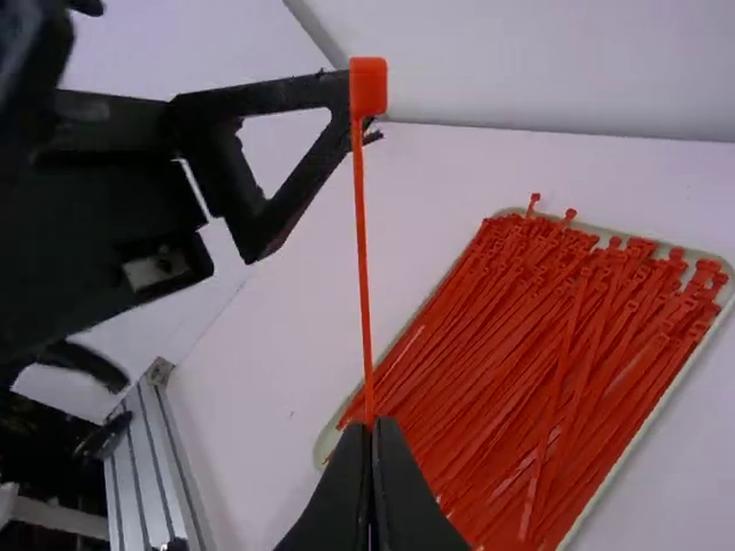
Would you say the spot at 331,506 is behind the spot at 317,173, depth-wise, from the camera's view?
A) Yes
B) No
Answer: B)
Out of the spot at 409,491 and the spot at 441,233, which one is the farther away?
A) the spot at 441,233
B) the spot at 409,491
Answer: A)
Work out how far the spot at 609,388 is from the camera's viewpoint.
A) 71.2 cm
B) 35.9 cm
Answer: B)
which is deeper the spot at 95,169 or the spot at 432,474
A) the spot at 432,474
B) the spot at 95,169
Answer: A)
